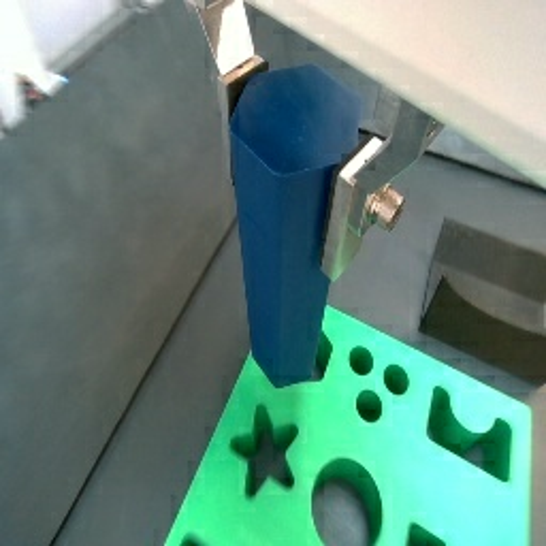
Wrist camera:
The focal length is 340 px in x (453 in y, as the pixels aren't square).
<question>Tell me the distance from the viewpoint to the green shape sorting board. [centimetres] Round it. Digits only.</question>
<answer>26</answer>
